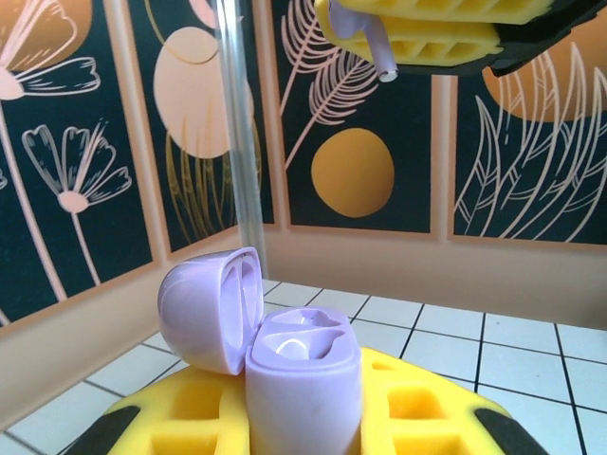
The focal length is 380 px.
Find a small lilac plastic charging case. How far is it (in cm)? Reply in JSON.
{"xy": [300, 354], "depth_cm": 6.6}
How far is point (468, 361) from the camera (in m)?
0.51
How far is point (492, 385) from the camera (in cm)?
46.3
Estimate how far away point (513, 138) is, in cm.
61.0
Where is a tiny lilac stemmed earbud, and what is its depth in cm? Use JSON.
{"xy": [346, 21], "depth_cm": 11.4}
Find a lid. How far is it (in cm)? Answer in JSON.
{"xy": [211, 294], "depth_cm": 6.5}
